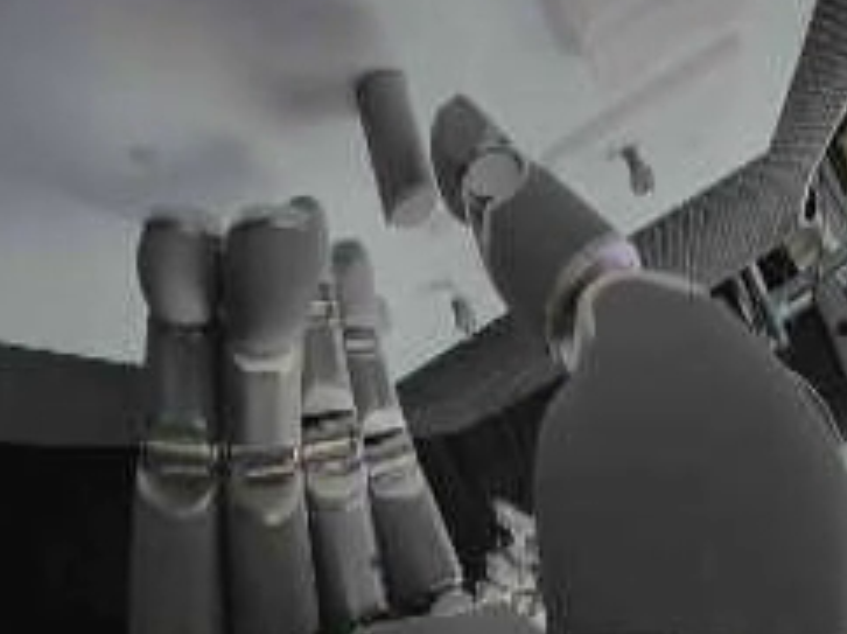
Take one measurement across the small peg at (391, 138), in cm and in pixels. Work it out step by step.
Actual size ~ 4.3 cm
Endpoints: (373, 70), (416, 225)
Size in pixels = sqrt((416 - 373)**2 + (225 - 70)**2) = 161 px
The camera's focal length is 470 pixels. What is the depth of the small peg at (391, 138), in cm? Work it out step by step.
Depth = focal length * actual size / size in pixels = 470 * 4.3 / 161 = 12.6 cm
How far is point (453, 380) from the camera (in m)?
0.539
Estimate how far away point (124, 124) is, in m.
0.105
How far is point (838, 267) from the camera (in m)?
1.062
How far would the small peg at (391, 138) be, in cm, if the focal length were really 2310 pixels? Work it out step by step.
Depth = focal length * actual size / size in pixels = 2310 * 4.3 / 161 = 61.7 cm
